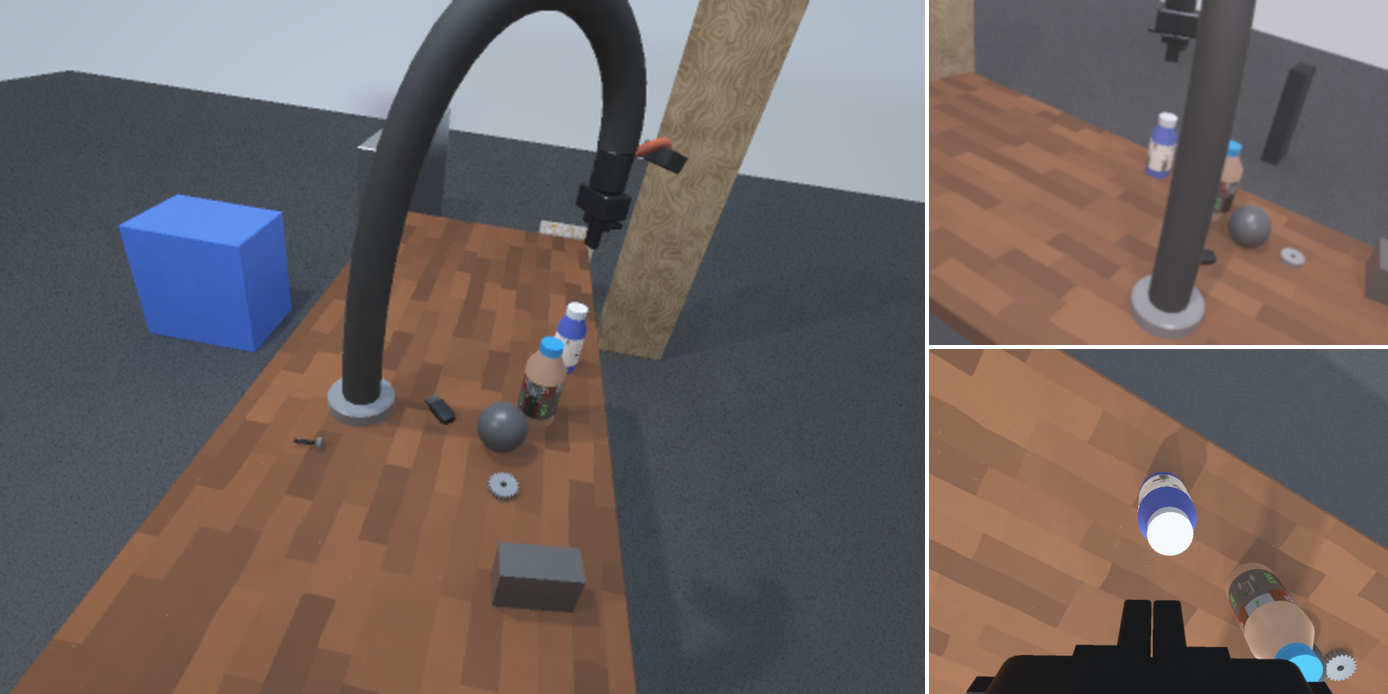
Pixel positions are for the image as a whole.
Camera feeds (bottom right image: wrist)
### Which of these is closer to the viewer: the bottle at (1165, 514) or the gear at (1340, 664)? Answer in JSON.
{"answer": "bottle"}

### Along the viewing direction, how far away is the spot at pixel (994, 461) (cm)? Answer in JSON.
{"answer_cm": 30.8}

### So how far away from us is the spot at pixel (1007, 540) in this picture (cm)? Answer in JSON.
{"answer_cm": 33.2}

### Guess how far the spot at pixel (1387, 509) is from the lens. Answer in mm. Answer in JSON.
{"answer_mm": 1023}

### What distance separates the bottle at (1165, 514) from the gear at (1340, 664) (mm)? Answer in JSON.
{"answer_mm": 309}

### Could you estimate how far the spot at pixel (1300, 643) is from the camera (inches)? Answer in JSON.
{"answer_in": 9.7}

